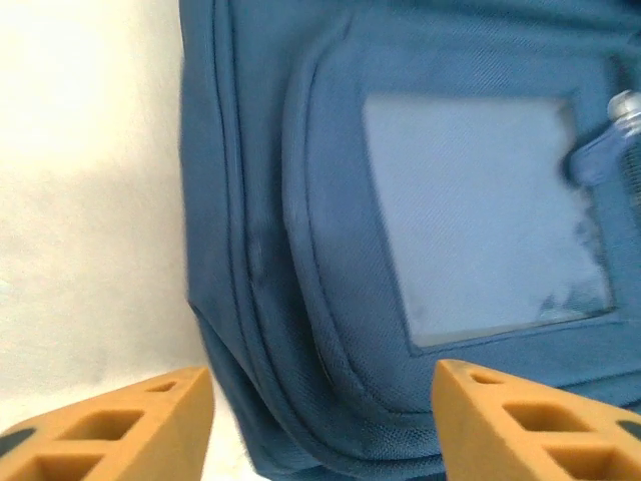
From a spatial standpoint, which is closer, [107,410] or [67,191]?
[107,410]

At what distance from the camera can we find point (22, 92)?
17.2cm

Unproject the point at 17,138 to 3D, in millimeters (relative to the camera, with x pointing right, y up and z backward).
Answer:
(-129, 43, -167)

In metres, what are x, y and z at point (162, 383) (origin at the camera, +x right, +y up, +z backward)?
(-0.032, -0.031, -0.082)

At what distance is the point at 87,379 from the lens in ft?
0.492

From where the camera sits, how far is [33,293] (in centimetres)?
15.4

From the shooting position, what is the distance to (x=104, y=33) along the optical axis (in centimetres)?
18.9

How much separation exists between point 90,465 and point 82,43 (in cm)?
19.5

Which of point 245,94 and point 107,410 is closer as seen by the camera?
point 107,410

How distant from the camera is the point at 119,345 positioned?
0.157 meters

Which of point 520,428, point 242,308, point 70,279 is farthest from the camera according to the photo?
point 70,279

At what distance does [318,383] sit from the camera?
0.115 m

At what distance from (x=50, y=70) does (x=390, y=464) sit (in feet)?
0.702

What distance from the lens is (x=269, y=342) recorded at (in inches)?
4.46

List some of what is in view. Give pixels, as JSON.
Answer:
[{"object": "window pocket", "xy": [481, 210]}]

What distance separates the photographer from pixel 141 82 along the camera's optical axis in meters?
0.188

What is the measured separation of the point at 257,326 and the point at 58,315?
95 mm

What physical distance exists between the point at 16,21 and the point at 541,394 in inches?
9.69
